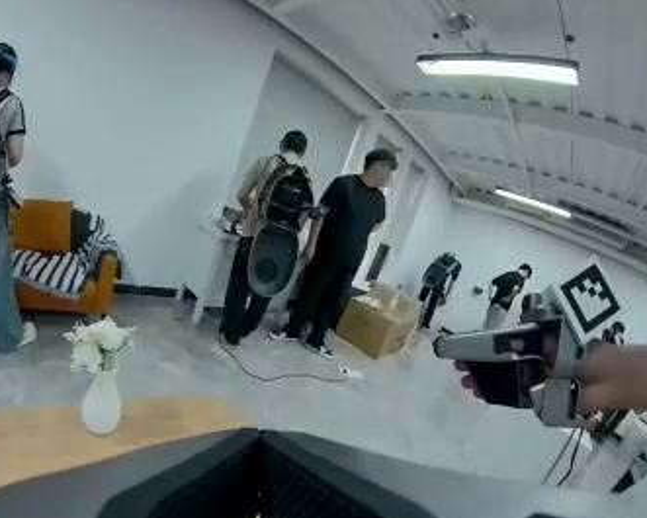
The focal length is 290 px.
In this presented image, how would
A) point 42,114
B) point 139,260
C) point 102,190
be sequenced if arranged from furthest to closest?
point 139,260
point 102,190
point 42,114

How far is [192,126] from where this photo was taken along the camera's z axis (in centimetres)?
210.6

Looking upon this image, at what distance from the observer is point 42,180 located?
140.3cm

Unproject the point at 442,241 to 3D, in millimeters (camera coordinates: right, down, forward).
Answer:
(2353, -364, 5867)

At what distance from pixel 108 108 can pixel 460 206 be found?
5.718 meters

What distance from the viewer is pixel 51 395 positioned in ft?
2.897

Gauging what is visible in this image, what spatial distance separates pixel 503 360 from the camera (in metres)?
0.277

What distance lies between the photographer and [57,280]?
1207mm

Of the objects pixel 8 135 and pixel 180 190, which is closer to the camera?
pixel 8 135

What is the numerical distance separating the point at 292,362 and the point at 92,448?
181.0cm

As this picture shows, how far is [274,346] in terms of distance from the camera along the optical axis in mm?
2345

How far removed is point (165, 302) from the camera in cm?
228.6

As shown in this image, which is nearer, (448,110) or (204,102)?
(204,102)

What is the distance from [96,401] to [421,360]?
354.1 cm

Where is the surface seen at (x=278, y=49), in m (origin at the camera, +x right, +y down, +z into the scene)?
(-0.330, -1.923, 2.431)

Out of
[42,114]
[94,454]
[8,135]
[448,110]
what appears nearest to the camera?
[94,454]

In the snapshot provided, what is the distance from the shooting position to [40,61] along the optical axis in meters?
1.161

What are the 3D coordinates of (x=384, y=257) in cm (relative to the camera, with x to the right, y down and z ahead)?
(102.9, -3.9, 510.3)

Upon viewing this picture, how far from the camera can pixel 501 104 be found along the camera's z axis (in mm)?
2748

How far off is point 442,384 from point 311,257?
2.044 m

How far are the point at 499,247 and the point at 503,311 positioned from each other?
4.148 ft

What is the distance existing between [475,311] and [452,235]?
1470 mm

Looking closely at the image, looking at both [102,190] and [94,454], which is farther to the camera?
[102,190]
